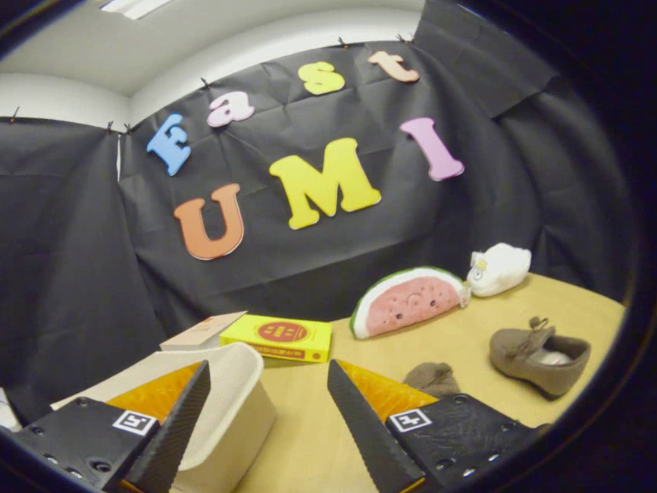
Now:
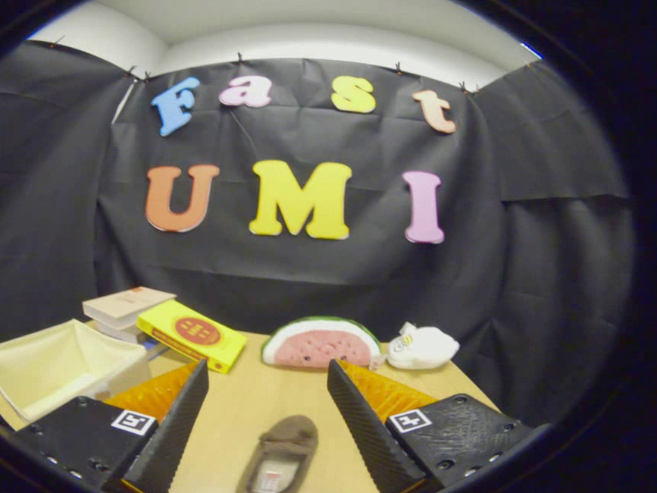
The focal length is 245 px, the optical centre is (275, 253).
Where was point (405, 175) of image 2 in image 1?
[402, 127]
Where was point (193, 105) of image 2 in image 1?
[187, 138]
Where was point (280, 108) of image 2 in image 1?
[267, 112]
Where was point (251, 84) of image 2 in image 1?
[229, 101]
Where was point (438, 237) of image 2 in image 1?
[459, 168]
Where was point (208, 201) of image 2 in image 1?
[241, 217]
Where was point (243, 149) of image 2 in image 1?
[252, 159]
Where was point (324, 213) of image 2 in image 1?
[351, 186]
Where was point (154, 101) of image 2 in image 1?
[149, 147]
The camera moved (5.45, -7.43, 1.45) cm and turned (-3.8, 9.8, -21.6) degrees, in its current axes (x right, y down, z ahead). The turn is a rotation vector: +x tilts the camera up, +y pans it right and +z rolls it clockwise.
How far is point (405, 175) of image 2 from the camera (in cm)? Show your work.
Match in image 1: (402, 127)
Lens distortion: too large to triangulate
Depth by eye: about 78.0 cm
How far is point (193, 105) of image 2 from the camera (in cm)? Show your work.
Match in image 1: (187, 138)
Lens distortion: too large to triangulate
Depth by eye: about 88.4 cm
